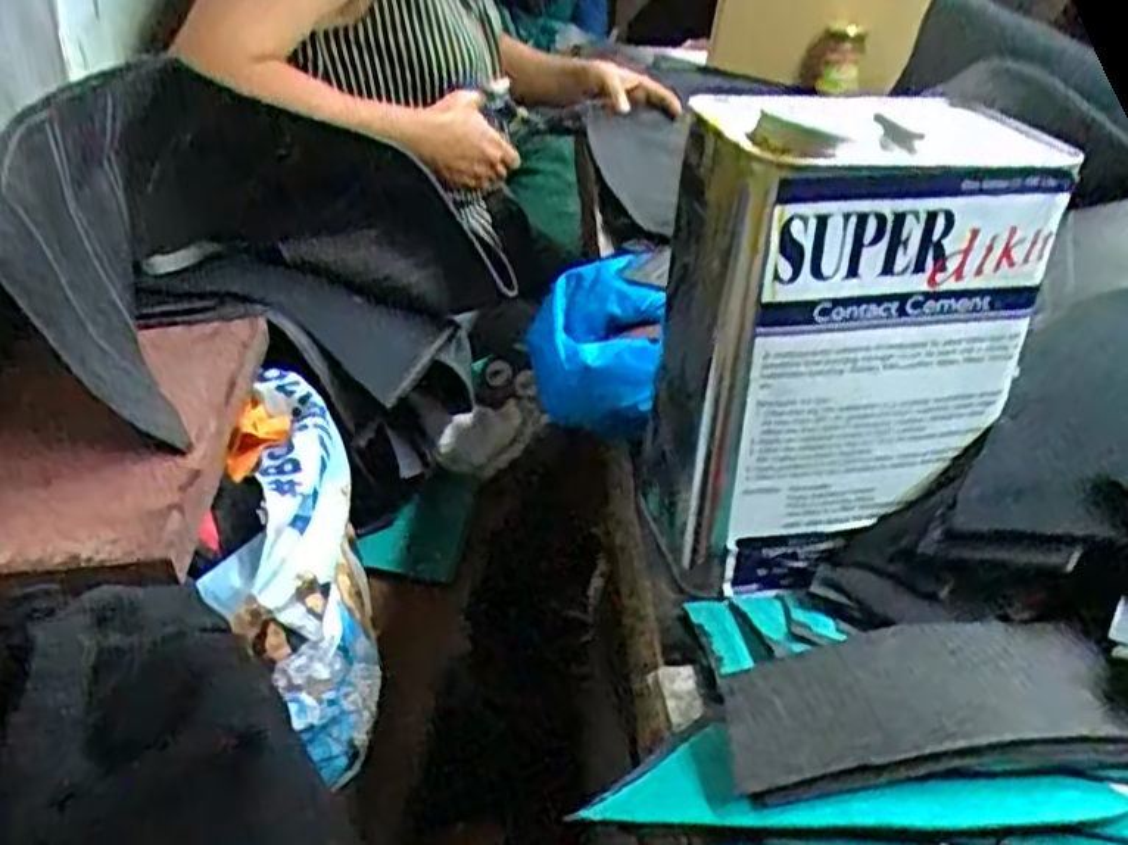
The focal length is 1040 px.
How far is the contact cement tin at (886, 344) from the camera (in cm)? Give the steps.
Endpoints: (800, 96), (800, 585)
Real span ≈ 24.8 cm
Span in the image = 585 − 96 = 489 px
Depth = focal length × real span ÷ span in the image = 1040 × 24.8 ÷ 489 = 52.7 cm
